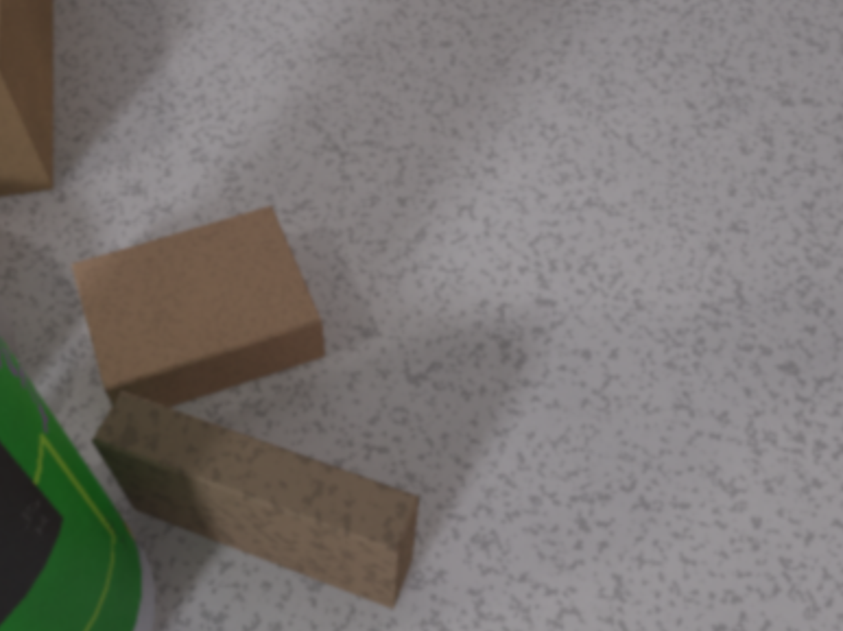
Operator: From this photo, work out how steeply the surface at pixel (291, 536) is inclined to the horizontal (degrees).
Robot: 90
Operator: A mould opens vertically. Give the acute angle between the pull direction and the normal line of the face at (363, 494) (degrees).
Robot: 0
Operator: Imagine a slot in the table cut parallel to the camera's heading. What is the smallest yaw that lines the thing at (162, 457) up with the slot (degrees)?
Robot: 74
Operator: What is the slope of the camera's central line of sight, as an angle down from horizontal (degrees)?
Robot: 55
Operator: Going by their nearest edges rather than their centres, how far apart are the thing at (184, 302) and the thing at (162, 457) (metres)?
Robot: 0.017
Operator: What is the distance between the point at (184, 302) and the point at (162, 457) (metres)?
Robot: 0.065
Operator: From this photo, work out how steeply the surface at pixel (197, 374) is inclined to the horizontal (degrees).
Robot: 89
